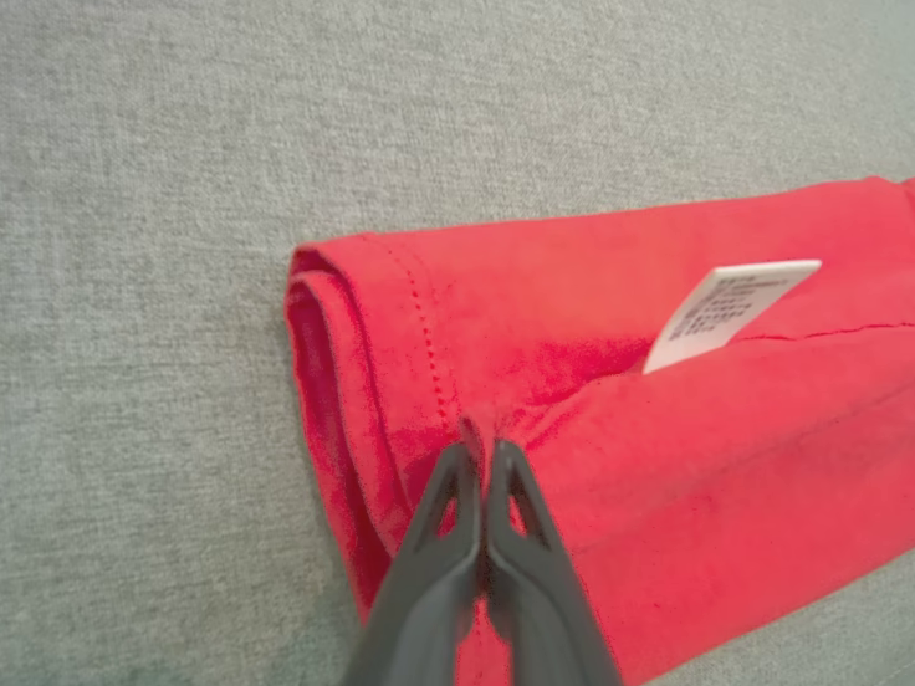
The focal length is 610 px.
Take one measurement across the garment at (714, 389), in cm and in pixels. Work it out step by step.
Actual span ≈ 13.0 cm
Edge pixels: (687, 205), (750, 629)
Span in pixels = √((750 − 687)² + (629 − 205)²) = 429 px
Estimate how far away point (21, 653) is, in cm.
10.1
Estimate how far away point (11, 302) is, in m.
0.109
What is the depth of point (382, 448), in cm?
11.9
